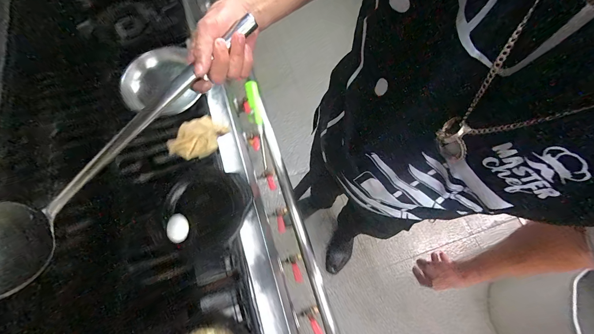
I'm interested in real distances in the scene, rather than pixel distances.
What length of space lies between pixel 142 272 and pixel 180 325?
12.9 centimetres

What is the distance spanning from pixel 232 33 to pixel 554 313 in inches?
63.14

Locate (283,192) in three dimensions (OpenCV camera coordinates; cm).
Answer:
(-3.6, 6.8, 70.9)

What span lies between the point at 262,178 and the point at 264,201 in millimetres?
64

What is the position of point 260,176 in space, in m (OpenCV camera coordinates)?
(-0.098, 0.025, 0.719)

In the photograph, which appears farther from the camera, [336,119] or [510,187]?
[336,119]

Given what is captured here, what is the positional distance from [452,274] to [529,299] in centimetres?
101.8

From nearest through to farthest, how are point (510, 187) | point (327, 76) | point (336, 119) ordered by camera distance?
1. point (510, 187)
2. point (336, 119)
3. point (327, 76)

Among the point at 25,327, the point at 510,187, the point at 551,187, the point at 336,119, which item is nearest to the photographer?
the point at 551,187

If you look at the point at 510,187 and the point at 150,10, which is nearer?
the point at 510,187

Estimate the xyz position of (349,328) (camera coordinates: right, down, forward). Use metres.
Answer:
(0.237, 0.728, 1.206)

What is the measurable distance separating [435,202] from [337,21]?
59.0cm

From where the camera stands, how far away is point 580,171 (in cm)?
19.6

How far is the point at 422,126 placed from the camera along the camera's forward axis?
28.6 cm

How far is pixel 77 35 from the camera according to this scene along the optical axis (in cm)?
77.9

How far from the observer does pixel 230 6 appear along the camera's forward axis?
0.36 meters

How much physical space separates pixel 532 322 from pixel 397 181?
1369 millimetres

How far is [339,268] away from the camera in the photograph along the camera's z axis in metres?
1.28

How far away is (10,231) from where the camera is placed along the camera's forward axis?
379mm

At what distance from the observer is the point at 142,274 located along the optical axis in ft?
1.76

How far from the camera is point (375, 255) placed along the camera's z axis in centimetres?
133.4

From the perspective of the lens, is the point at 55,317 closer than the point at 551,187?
No

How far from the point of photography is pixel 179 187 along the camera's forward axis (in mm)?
604
